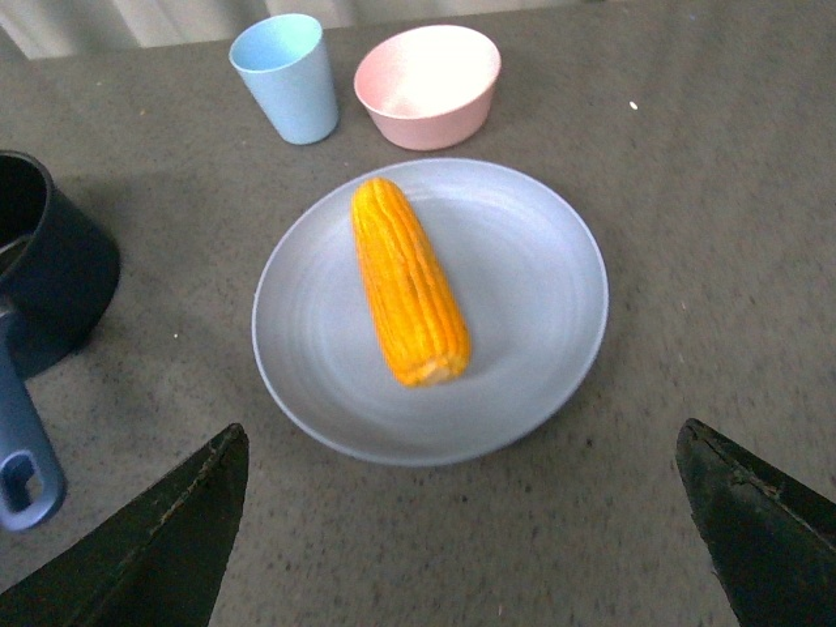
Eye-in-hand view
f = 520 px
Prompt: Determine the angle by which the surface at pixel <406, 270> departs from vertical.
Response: 84 degrees

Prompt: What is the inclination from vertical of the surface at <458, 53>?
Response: 28 degrees

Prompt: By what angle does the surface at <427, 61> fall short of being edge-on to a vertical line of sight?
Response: 32 degrees

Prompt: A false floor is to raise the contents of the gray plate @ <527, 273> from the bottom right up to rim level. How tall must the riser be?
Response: 24 millimetres

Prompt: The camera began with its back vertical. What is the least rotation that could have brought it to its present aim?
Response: 57 degrees

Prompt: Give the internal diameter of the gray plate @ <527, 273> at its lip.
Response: 206 millimetres

